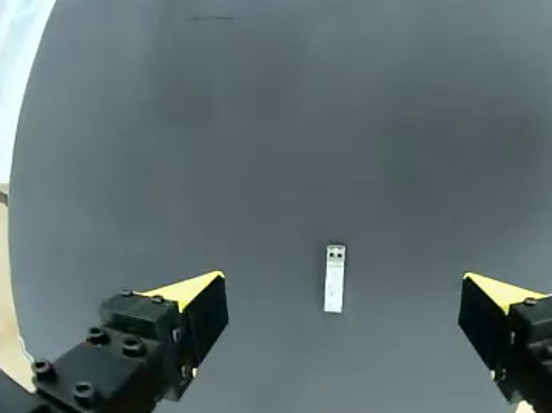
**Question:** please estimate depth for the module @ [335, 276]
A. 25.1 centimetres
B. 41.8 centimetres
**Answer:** A. 25.1 centimetres

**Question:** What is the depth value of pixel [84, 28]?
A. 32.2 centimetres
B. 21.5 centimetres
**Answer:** A. 32.2 centimetres

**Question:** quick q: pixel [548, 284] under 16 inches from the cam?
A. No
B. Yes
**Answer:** B. Yes

